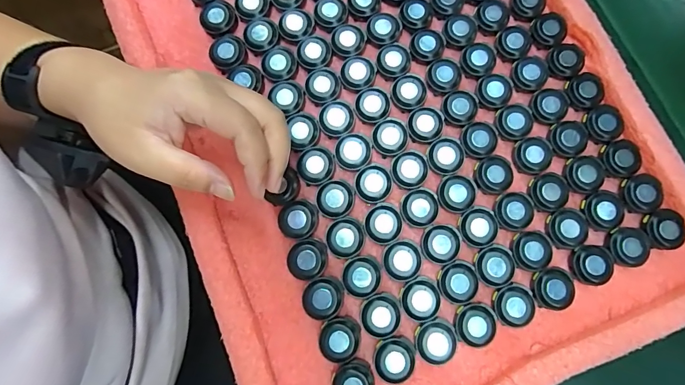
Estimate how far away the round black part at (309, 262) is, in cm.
28.8
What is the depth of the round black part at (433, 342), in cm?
27.9
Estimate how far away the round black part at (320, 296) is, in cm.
28.3
